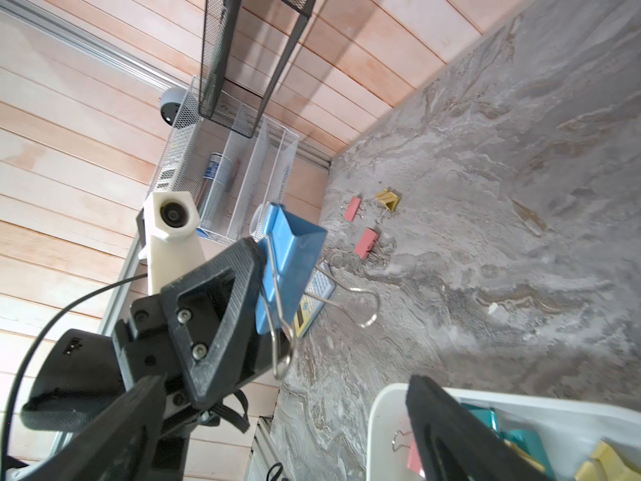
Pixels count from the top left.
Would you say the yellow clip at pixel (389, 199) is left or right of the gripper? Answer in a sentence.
From the hand's current position, the yellow clip at pixel (389, 199) is to the right.
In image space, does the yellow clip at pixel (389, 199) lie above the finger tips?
Yes.
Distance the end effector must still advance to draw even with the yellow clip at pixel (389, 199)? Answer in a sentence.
Looking down the gripper's axis, the fingertips are behind the yellow clip at pixel (389, 199) by 403 mm.
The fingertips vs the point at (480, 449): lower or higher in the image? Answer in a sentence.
In the image, the fingertips appear higher than the point at (480, 449).
